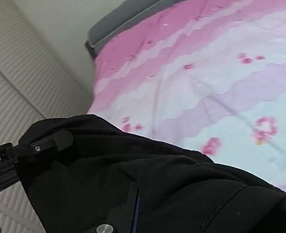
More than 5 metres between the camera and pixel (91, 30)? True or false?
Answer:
false
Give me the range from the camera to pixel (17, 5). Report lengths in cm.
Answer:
189.1 centimetres
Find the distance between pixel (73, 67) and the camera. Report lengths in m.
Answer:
2.368 metres
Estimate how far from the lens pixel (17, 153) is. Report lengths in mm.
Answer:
170 millimetres
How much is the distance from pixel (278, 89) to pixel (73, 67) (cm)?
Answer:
222.8 centimetres
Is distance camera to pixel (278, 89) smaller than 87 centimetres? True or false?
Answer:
true
